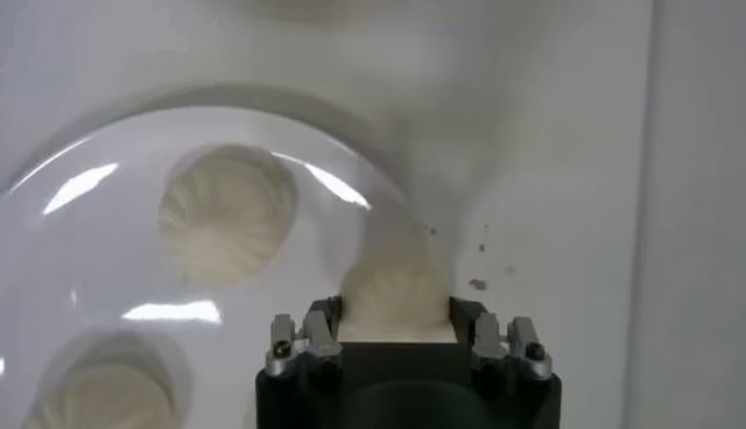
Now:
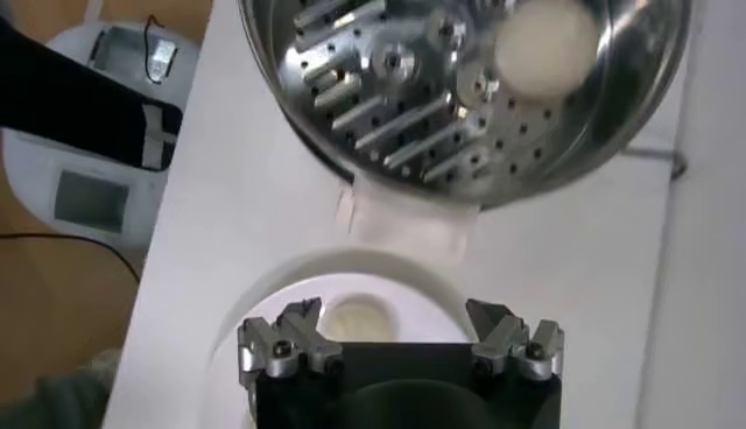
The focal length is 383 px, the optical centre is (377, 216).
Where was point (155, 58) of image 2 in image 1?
out of view
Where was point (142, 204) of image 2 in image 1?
out of view
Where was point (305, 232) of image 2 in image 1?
[125, 69]
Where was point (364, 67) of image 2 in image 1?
out of view
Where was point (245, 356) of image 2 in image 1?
moved
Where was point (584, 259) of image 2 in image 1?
[541, 102]
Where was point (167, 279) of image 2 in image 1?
out of view
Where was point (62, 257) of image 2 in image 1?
out of view
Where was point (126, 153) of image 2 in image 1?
out of view
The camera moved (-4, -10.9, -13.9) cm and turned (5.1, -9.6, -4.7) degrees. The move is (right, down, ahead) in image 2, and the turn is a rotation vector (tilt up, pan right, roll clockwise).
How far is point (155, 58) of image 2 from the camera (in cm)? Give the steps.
In image 1: out of view, so can't triangulate
Depth by eye ≈ 97.1 cm
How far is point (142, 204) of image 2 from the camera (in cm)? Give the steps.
In image 1: out of view, so can't triangulate
Depth by eye ≈ 92.1 cm
